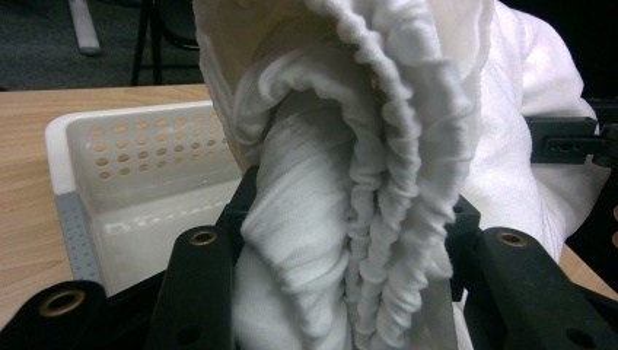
Is the spot at pixel (496,286) farther from the camera than the perforated basket at (137,190), or is it the other way around? Answer: The perforated basket at (137,190).
What's the distance between the perforated basket at (137,190) and the spot at pixel (496,286)? Roughly is fine. Spell it out. Answer: Twenty-nine centimetres.
What is the depth value of the spot at pixel (408,288)? Roughly is fine. Spell it out. Answer: Seven centimetres.
Tell me which of the spot at pixel (254,126) and the spot at pixel (416,187) sits nearer to the lens. Answer: The spot at pixel (416,187).
